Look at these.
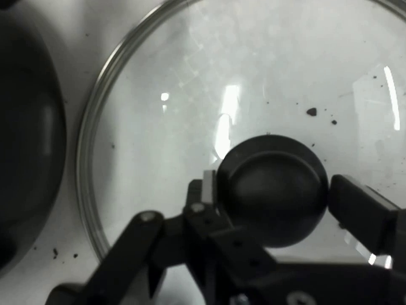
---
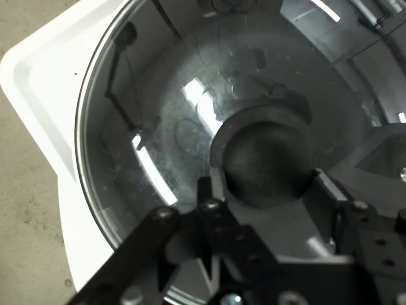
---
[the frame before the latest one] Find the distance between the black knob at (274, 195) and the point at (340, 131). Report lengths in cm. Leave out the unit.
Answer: 7.1
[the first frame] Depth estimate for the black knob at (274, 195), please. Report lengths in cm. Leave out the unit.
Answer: 14.8
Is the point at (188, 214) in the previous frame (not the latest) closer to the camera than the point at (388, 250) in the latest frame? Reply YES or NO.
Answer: NO
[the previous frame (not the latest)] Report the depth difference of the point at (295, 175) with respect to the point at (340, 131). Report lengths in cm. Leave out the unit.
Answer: -3.9
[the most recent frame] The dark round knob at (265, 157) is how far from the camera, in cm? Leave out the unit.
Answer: 16.3
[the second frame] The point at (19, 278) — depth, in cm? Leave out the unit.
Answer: 121.6
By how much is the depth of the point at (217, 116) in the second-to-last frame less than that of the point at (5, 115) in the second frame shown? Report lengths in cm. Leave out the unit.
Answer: 90.5
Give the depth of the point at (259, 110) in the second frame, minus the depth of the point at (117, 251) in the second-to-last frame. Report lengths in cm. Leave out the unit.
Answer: 7.7
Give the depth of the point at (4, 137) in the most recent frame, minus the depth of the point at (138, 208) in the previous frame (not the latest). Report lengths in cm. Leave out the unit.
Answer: 90.4
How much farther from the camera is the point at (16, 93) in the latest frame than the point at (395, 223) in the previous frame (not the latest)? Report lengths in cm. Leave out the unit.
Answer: 21.6
